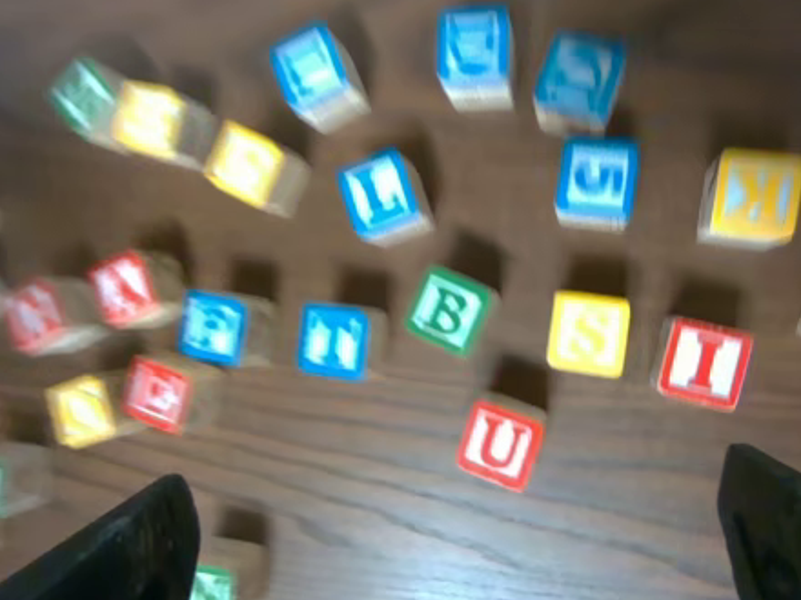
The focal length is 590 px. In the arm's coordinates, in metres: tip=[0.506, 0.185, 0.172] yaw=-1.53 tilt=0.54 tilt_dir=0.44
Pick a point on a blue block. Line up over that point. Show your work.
Blue block: pixel (337, 324)
Going straight down, the gripper lands at: (529, 393)
Gap right in the picture ≈ -0.083 m
Gap up in the picture ≈ 0.031 m
Picture right, in the arm's axes = (cos(yaw), sin(yaw)) = (cos(-1.53), sin(-1.53)) = (0.041, -0.999)
Picture up, in the arm's axes = (-sin(yaw), cos(yaw)) = (0.999, 0.041)
Move = gap right × picture right + gap up × picture up = -0.083 × (0.041, -0.999) + 0.031 × (0.999, 0.041) = (0.028, 0.084) m
Goal = tip + move = (0.506, 0.185) + (0.028, 0.084) = (0.534, 0.269) m
Length of the move = √(0.028² + 0.084²) = 0.089 m
Lined up before the move (within 0.02 m)? 0.089 ≥ 0.02, so no
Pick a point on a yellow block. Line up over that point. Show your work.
Yellow block: pixel (758, 175)
Going straight down, the gripper lands at: (529, 393)
Gap right in the picture ≈ 0.090 m
Gap up in the picture ≈ 0.090 m
Picture right, in the arm's axes = (cos(yaw), sin(yaw)) = (cos(-1.53), sin(-1.53)) = (0.041, -0.999)
Picture up, in the arm's axes = (-sin(yaw), cos(yaw)) = (0.999, 0.041)
Move = gap right × picture right + gap up × picture up = 0.090 × (0.041, -0.999) + 0.090 × (0.999, 0.041) = (0.094, -0.086) m
Goal = tip + move = (0.506, 0.185) + (0.094, -0.086) = (0.600, 0.099) m
Length of the move = √(0.094² + (-0.086)²) = 0.127 m
Lined up before the move (within 0.02 m)? 0.127 ≥ 0.02, so no
